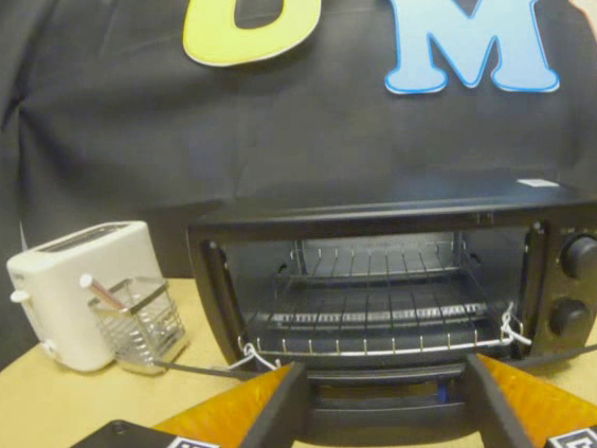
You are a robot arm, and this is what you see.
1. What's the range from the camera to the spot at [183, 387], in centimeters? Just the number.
34.2
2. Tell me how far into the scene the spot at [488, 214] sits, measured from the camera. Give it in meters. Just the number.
0.218
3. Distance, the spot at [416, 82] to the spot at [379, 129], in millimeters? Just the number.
129
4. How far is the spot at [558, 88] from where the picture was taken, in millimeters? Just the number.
486
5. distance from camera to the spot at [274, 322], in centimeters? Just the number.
39.5
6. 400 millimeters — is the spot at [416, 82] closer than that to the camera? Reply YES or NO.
NO
